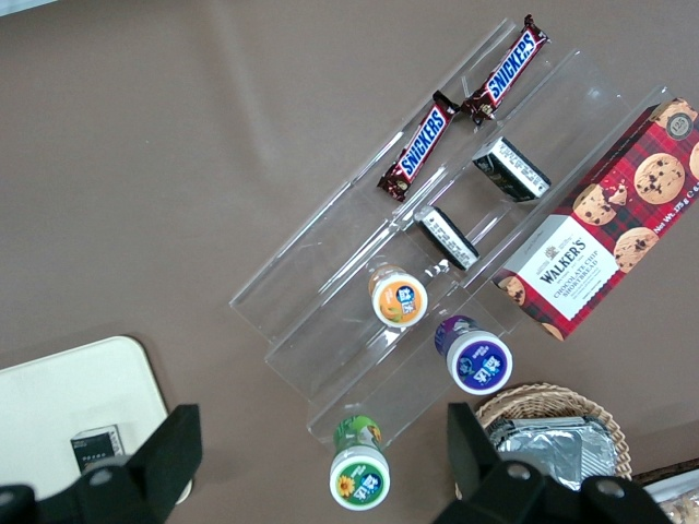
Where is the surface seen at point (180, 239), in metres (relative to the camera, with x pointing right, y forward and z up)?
(-0.230, 0.569, 0.025)

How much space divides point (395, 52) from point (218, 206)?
0.303 m

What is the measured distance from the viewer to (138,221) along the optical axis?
22.21 inches

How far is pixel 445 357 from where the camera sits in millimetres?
404

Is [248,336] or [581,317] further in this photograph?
[248,336]

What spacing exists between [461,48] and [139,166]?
0.440 metres

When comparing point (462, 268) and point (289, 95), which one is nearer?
point (462, 268)

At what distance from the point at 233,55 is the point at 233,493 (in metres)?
0.586

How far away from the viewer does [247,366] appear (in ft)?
1.931

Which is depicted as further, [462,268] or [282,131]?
[282,131]

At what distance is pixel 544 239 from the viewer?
0.424 m

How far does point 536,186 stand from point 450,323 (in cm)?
15.8

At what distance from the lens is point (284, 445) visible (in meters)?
0.600

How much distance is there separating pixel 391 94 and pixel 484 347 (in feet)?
1.163

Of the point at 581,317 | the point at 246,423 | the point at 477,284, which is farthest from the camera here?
the point at 246,423

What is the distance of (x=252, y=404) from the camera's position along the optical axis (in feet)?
1.946

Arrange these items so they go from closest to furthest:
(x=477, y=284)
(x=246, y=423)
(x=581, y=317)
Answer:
(x=581, y=317), (x=477, y=284), (x=246, y=423)

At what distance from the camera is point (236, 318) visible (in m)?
0.583

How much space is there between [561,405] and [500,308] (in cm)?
14.8

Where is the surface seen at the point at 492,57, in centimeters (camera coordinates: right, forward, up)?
(17.4, 55.7, 25.8)

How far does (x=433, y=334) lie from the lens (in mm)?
563

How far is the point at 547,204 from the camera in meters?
0.564

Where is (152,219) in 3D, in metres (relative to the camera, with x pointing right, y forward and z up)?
(-0.265, 0.565, 0.050)
